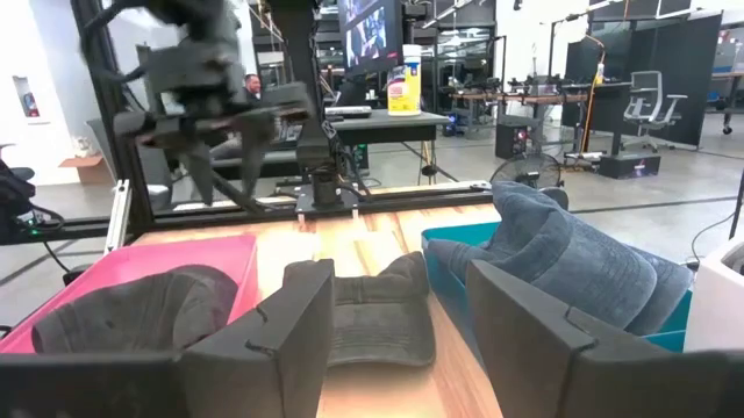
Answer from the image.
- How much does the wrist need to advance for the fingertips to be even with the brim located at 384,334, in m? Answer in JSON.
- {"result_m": 0.178}
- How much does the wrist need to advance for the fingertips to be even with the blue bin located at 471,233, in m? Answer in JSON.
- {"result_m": 0.352}
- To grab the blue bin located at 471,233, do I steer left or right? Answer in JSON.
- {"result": "right"}
